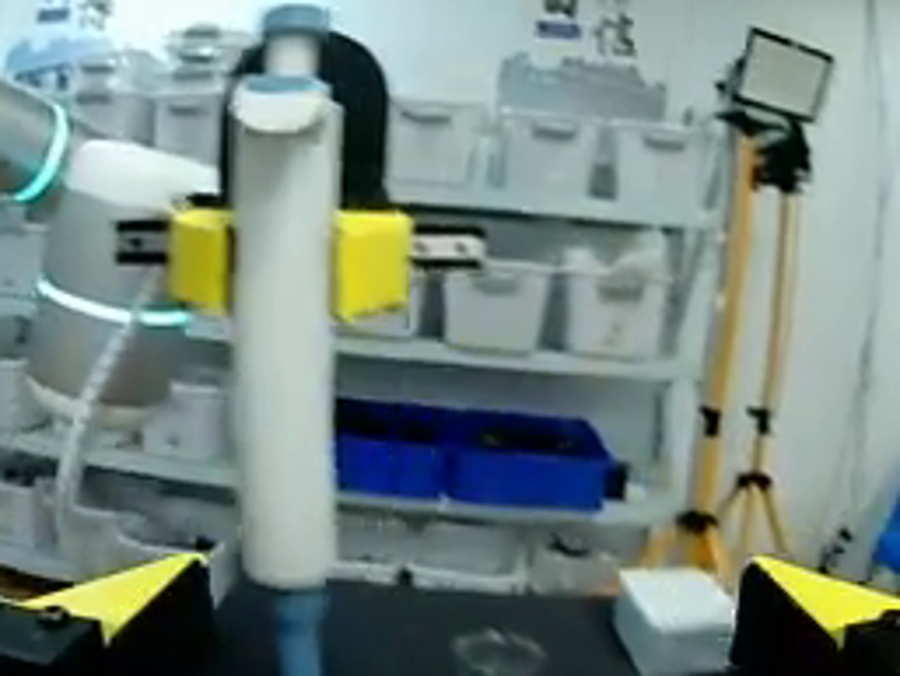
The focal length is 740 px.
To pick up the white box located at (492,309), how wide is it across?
roughly 25.0 centimetres

